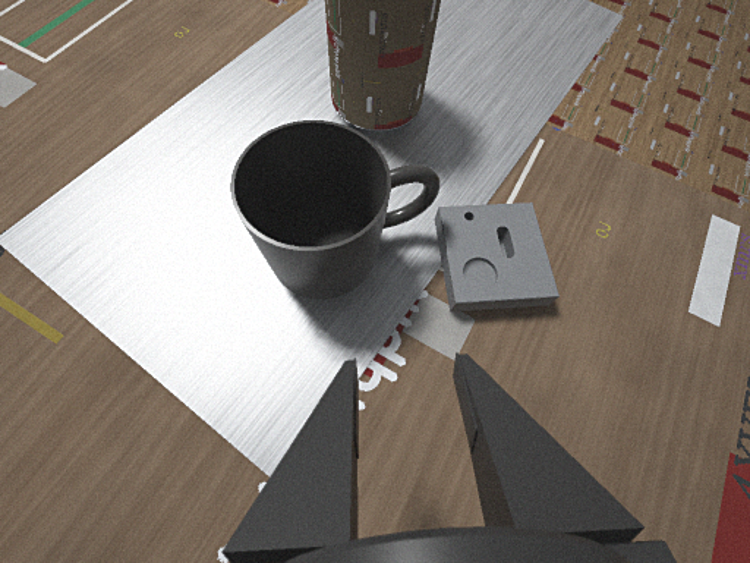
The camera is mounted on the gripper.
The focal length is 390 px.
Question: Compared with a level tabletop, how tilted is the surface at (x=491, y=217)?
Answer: Roughly 0 deg.

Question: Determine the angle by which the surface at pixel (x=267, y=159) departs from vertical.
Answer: Roughly 3 deg.

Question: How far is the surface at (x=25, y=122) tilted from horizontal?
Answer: Roughly 0 deg.

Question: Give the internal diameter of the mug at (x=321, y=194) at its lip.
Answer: Roughly 8 cm.

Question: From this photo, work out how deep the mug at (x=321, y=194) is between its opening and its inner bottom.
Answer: Roughly 7 cm.

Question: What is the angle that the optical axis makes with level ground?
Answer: Roughly 66 deg.

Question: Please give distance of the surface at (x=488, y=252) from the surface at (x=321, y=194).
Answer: Roughly 12 cm.

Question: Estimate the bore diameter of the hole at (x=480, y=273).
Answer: Roughly 2 cm.

